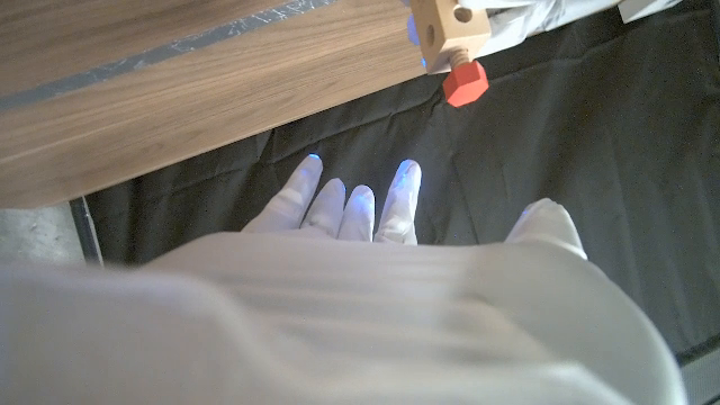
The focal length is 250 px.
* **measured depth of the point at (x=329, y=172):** 526 millimetres
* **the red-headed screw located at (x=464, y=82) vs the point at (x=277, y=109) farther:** The point at (x=277, y=109)
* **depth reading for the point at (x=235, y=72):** 327 millimetres
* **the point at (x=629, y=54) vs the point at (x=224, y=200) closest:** The point at (x=224, y=200)
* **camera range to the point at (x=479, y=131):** 576 millimetres
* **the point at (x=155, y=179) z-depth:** 500 millimetres
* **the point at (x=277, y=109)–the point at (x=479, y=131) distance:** 441 millimetres
